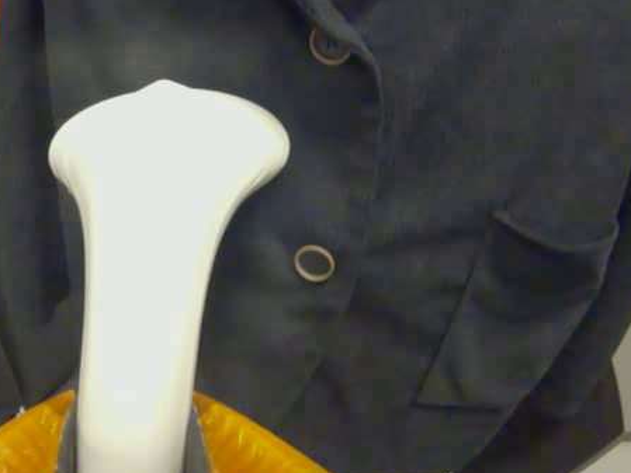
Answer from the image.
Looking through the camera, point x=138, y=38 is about 22cm away.
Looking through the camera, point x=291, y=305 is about 28cm away.
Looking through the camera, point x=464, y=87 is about 21cm away.
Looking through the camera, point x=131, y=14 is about 21cm away.
